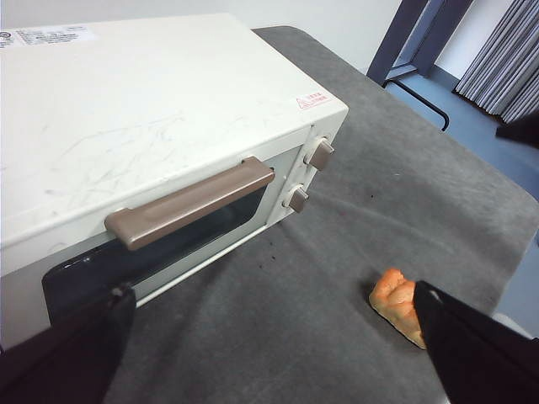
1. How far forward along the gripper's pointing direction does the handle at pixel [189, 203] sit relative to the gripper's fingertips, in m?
roughly 0.148 m
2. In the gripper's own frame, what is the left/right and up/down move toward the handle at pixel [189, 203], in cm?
left by 6.2 cm; down by 2.4 cm
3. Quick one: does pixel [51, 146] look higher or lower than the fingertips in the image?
higher
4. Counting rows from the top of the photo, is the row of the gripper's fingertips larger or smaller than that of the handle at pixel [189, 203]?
larger
